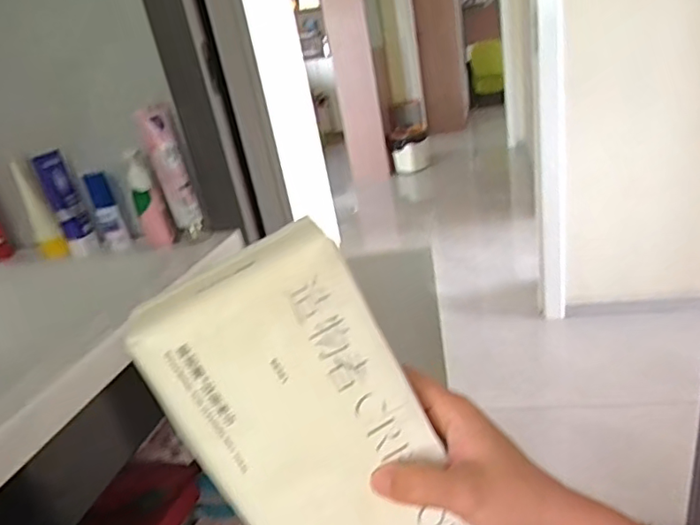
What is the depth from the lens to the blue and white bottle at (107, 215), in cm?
75.7
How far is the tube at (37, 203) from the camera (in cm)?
74.5
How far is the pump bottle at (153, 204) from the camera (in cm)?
72.7
